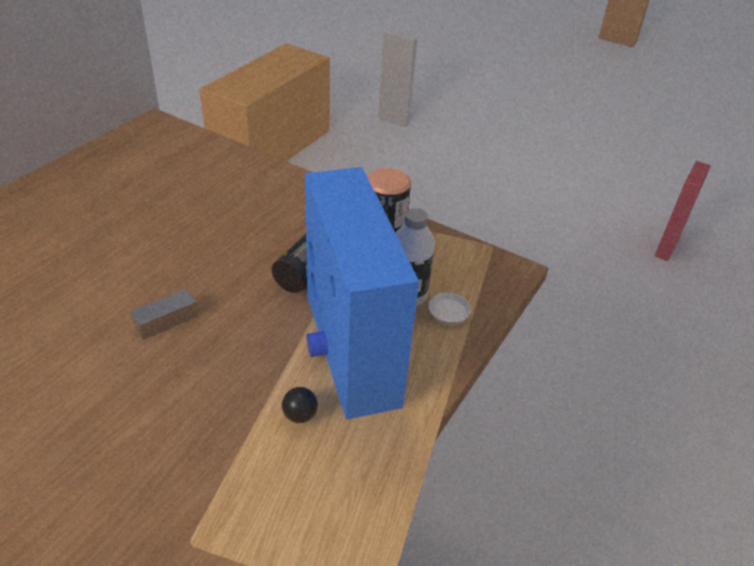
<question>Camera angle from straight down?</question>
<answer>Approximately 48°</answer>
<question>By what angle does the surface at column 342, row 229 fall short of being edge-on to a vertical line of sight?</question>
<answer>Approximately 90°</answer>
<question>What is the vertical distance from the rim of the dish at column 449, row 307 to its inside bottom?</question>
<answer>Approximately 0.8 cm</answer>
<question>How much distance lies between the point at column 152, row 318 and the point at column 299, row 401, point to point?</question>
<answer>Approximately 24.4 cm</answer>
